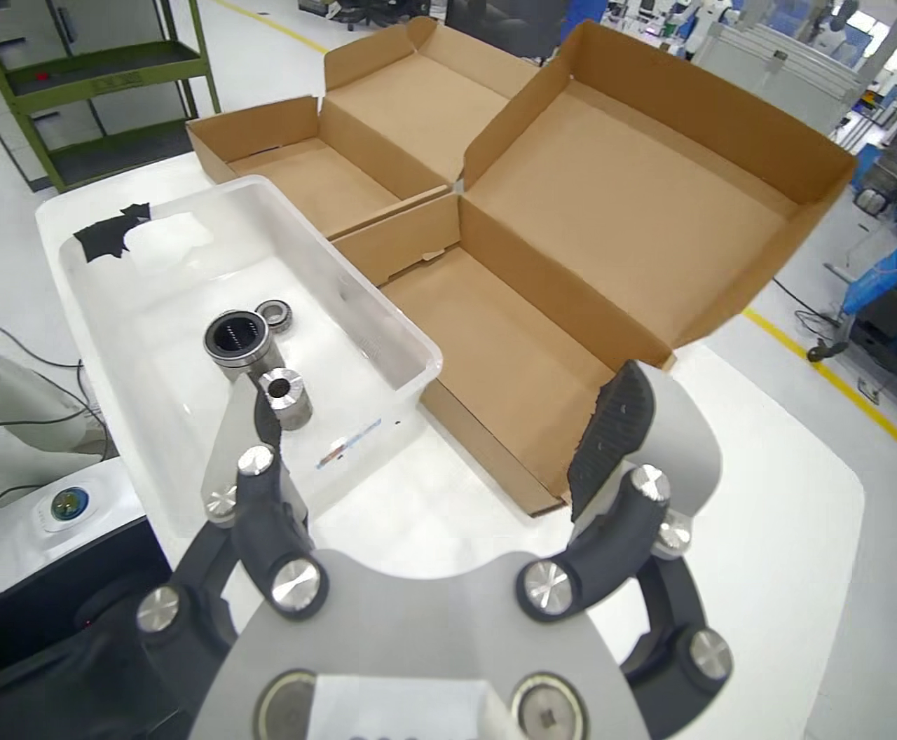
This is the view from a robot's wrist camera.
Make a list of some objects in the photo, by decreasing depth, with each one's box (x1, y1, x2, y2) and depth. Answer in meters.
black office chair: [446, 0, 569, 60], 2.608 m
open cardboard box: [324, 17, 538, 184], 0.530 m
open cardboard box: [187, 97, 450, 238], 0.522 m
metal cylindrical part: [256, 299, 292, 334], 0.366 m
open cardboard box: [335, 23, 854, 514], 0.356 m
translucent plastic bin: [60, 177, 442, 535], 0.350 m
metal cylindrical part: [204, 310, 283, 378], 0.292 m
metal cylindrical part: [259, 367, 313, 430], 0.285 m

